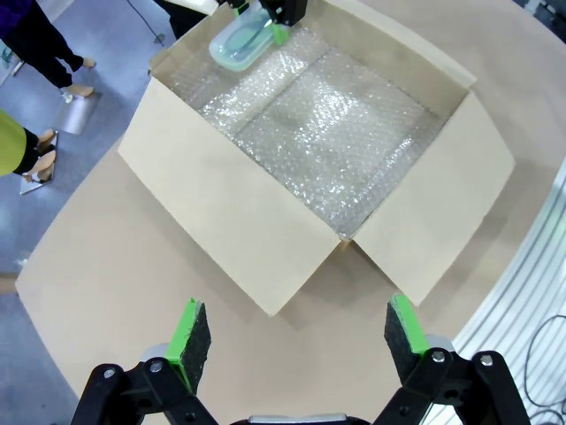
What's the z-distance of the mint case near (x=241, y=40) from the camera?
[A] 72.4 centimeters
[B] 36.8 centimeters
B
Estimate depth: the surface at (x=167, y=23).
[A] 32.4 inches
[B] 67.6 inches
B
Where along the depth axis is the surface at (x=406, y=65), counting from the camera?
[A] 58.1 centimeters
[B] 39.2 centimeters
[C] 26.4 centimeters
B
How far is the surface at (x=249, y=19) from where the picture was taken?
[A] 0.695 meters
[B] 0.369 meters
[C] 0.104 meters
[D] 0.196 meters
B
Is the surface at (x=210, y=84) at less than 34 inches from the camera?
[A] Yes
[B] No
A
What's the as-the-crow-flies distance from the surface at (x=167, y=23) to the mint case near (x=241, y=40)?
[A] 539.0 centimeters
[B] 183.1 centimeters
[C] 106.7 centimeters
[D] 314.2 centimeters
B
